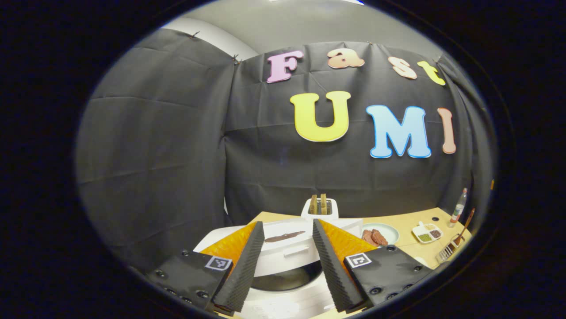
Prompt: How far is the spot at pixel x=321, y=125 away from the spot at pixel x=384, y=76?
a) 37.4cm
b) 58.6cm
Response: b

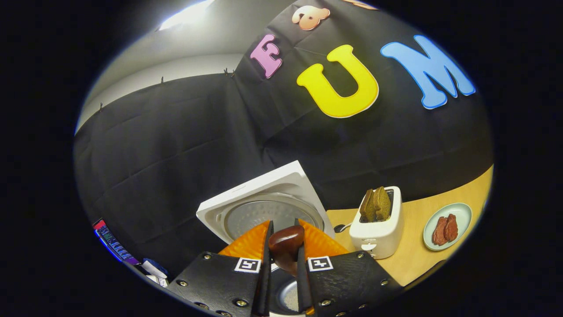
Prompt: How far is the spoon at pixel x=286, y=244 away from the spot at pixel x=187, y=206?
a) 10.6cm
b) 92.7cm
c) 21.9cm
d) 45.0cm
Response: b

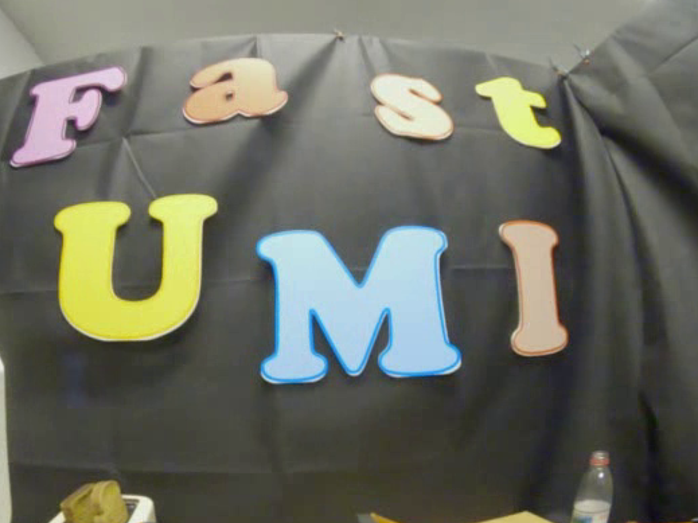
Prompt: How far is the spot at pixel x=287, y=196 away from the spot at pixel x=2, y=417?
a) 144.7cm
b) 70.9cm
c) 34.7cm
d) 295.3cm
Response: b

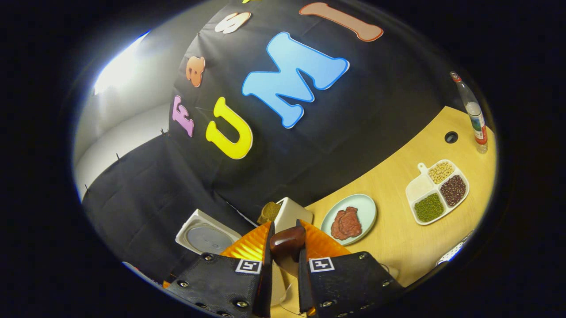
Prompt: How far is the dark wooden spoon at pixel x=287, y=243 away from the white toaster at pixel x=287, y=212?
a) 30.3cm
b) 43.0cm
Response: b

